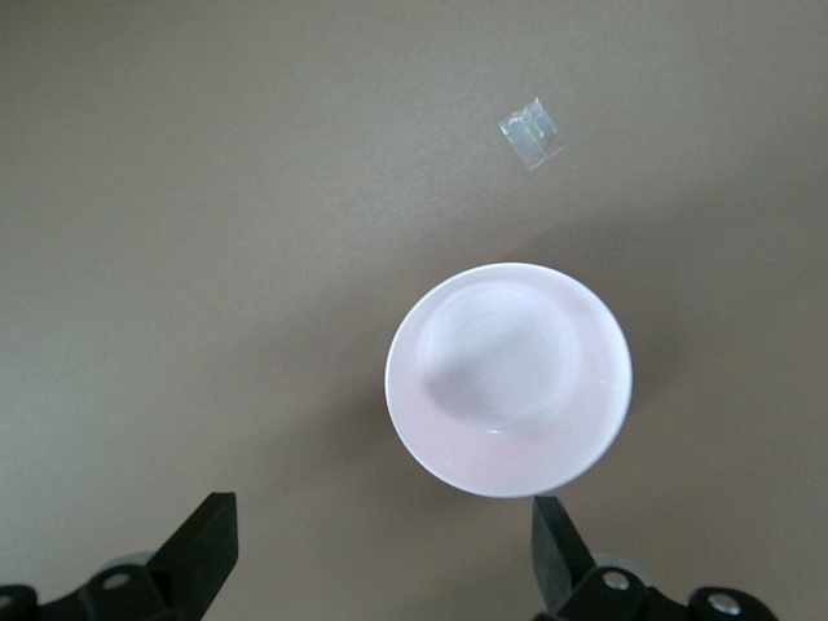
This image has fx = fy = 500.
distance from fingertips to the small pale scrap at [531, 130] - 204 millimeters.
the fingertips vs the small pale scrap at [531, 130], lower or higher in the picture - Lower.
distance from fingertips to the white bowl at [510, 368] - 142 millimeters.
